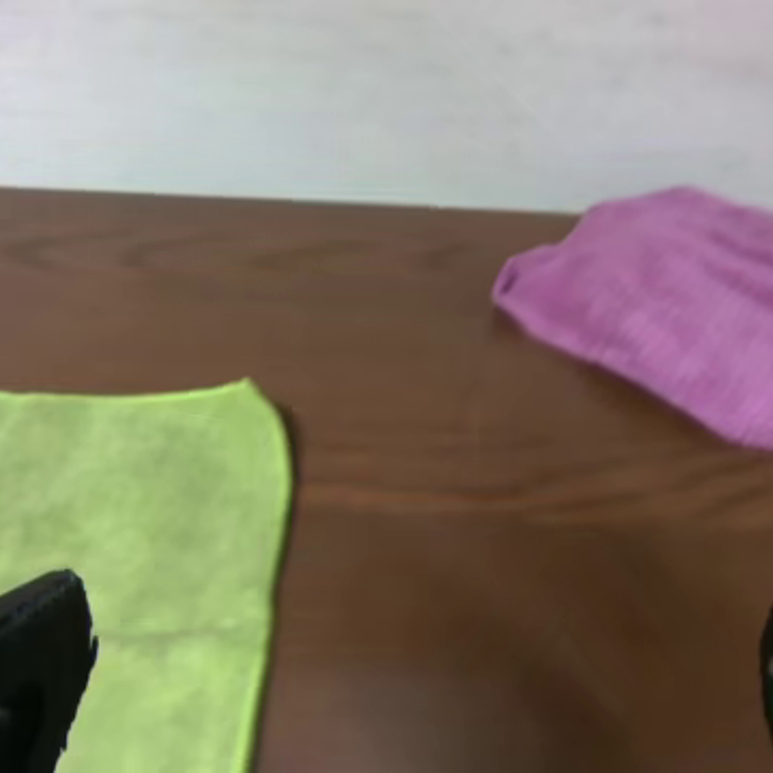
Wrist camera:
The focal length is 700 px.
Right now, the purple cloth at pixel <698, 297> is 43 cm from the gripper tips.
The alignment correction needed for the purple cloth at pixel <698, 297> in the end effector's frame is 19 cm right and 7 cm down.
